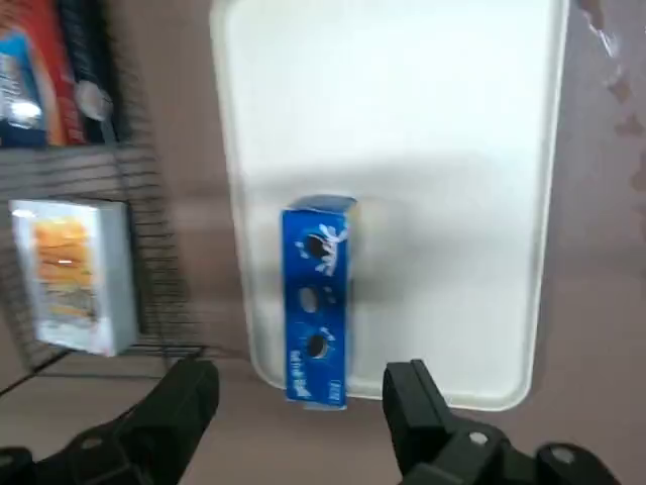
Could you estimate how far the blue Oreo pack seen at (317,303) is from the camera? [cm] Roughly is fine.
Answer: 32 centimetres
Say the depth of the surface at (344,125). [cm] Roughly is fine.
Answer: 34 centimetres
Report the depth value at the surface at (423,214). [cm] Roughly is fine.
Answer: 34 centimetres
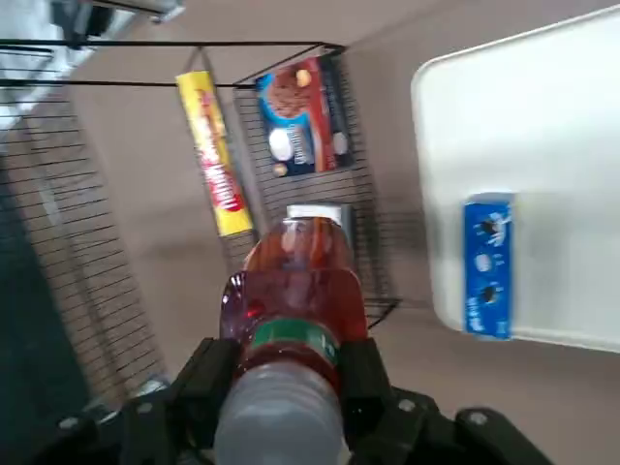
Could you estimate how far the blue Oreo cookies seen at (486,264) is from the camera? [cm] Roughly is fine.
Answer: 45 centimetres
Say the depth of the surface at (293,80). [cm] Roughly is fine.
Answer: 54 centimetres
Report the depth value at the surface at (600,285). [cm] Roughly is fine.
Answer: 44 centimetres
